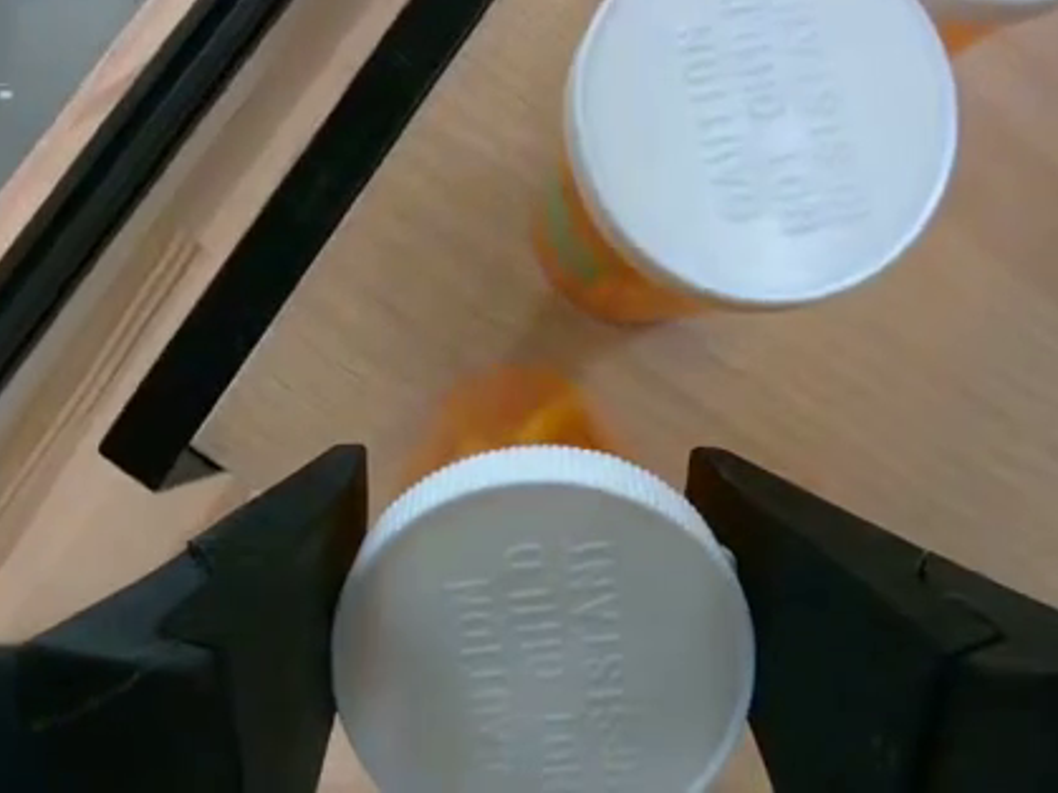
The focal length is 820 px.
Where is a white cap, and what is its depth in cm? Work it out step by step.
Location: (544, 632)
Edge pixels: (337, 620), (748, 620)
Apparent size = 748 − 337 = 411 px
Actual size ≈ 4.1 cm
Depth = focal length × actual size ÷ apparent size = 820 × 4.1 ÷ 411 = 8.2 cm
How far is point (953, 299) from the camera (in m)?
0.148
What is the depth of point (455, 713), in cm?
8.3
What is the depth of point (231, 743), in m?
0.057
